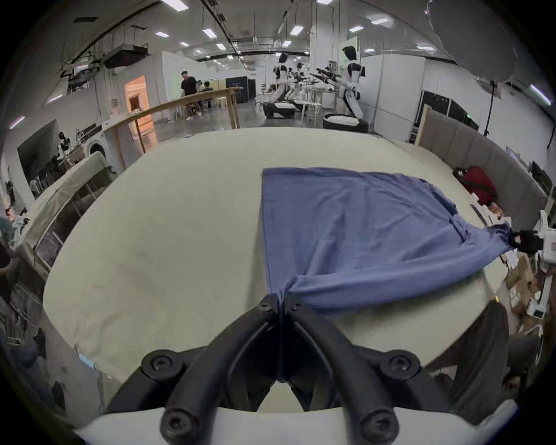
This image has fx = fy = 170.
Are the camera and the spot at pixel (368, 206) separated by more than 80 cm? True or false?
False

How much farther from the viewer is the spot at pixel (338, 141) than the spot at pixel (225, 309) (centimetres)?
About 53.8 cm

Range to the spot at pixel (398, 121) (centimetres)?
About 204.5 cm

What's the camera's distance to the spot at pixel (189, 175) (centimetres)?
About 48.8 cm

Which is closer: the spot at pixel (171, 244), the spot at pixel (409, 147)?
The spot at pixel (171, 244)

What's the 3D distance the spot at pixel (225, 309) to the spot at pixel (398, 121) (centimetres)?
About 338.8 cm

